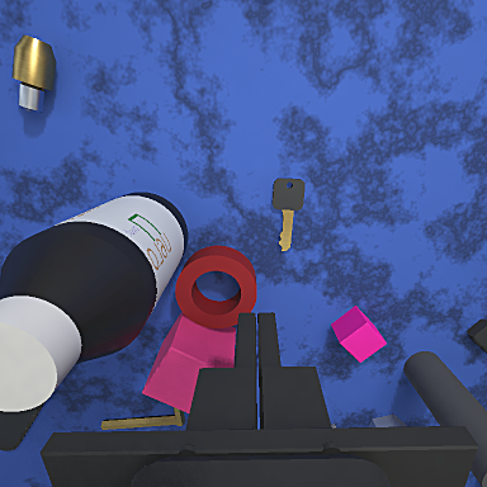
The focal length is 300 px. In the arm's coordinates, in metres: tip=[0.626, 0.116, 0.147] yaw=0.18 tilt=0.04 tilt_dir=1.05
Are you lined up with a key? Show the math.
Key: at (288, 204)
Going straight down, the gripper lands at: (253, 262)
Error right in the picture ≈ 0.022 m
Error up in the picture ≈ 0.040 m
Picture right, in the arm's axes = (cos(yaw), sin(yaw)) = (cos(0.18), sin(0.18)) = (0.984, 0.179)
Picture up, in the arm's axes = (-sin(yaw), cos(yaw)) = (-0.179, 0.984)
Move = error right · picture right + error up · picture up = 0.022 · (0.984, 0.179) + 0.040 · (-0.179, 0.984) = (0.014, 0.043) m
New position = tip + move = (0.626, 0.116) + (0.014, 0.043) = (0.640, 0.159) m
Length of the move = √(0.014² + 0.043²) = 0.045 m
Lined up (within 0.02 m)? 0.045 ≥ 0.02, so no
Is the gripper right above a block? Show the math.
Block: at (187, 360)
Going straight down, the gripper lands at: (253, 262)
Error right in the picture ≈ -0.040 m
Error up in the picture ≈ -0.040 m
Picture right, in the arm's axes = (cos(yaw), sin(yaw)) = (cos(0.18), sin(0.18)) = (0.984, 0.179)
Picture up, in the arm's axes = (-sin(yaw), cos(yaw)) = (-0.179, 0.984)
Move = error right · picture right + error up · picture up = -0.040 · (0.984, 0.179) + (-0.040) · (-0.179, 0.984) = (-0.032, -0.047) m
New position = tip + move = (0.626, 0.116) + (-0.032, -0.047) = (0.594, 0.069) m
Length of the move = √((-0.032)² + (-0.047)²) = 0.057 m
Lined up (within 0.02 m)? 0.057 ≥ 0.02, so no
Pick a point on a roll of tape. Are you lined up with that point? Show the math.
Roll of tape: at (208, 307)
Going straight down, the gripper lands at: (253, 262)
Error right in the picture ≈ -0.031 m
Error up in the picture ≈ -0.028 m
Picture right, in the arm's axes = (cos(yaw), sin(yaw)) = (cos(0.18), sin(0.18)) = (0.984, 0.179)
Picture up, in the arm's axes = (-sin(yaw), cos(yaw)) = (-0.179, 0.984)
Move = error right · picture right + error up · picture up = -0.031 · (0.984, 0.179) + (-0.028) · (-0.179, 0.984) = (-0.025, -0.033) m
New position = tip + move = (0.626, 0.116) + (-0.025, -0.033) = (0.601, 0.083) m
Length of the move = √((-0.025)² + (-0.033)²) = 0.041 m
Lined up (within 0.02 m)? 0.041 ≥ 0.02, so no
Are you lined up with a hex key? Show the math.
Hex key: at (145, 421)
Going straight down, the gripper lands at: (253, 262)
Error right in the picture ≈ -0.089 m
Error up in the picture ≈ -0.134 m
Picture right, in the arm's axes = (cos(yaw), sin(yaw)) = (cos(0.18), sin(0.18)) = (0.984, 0.179)
Picture up, in the arm's axes = (-sin(yaw), cos(yaw)) = (-0.179, 0.984)
Move = error right · picture right + error up · picture up = -0.089 · (0.984, 0.179) + (-0.134) · (-0.179, 0.984) = (-0.064, -0.148) m
New position = tip + move = (0.626, 0.116) + (-0.064, -0.148) = (0.562, -0.032) m
Length of the move = √((-0.064)² + (-0.148)²) = 0.161 m
Lined up (within 0.02 m)? 0.161 ≥ 0.02, so no
